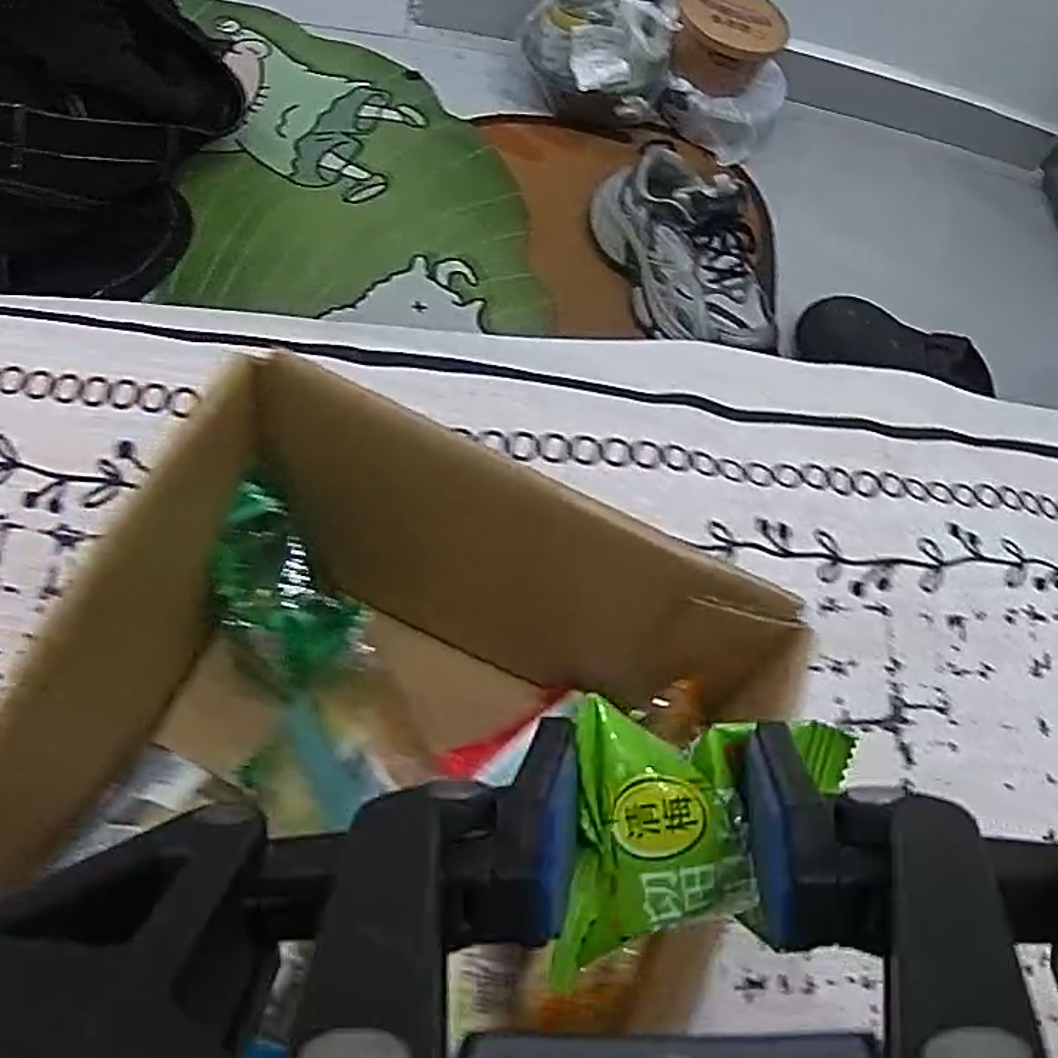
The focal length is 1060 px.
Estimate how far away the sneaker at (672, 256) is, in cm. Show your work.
Physical size ≈ 13.4 cm
Opposite edges: (620, 269), (755, 238)
Size in the image = √((755 − 620)² + (269 − 238)²) = 139 px
Depth = focal length × physical size / size in the image = 1060 × 13.4 / 139 = 102.2 cm
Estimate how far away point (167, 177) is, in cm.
86.5
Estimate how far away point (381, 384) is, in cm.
35.4
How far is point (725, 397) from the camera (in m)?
0.402
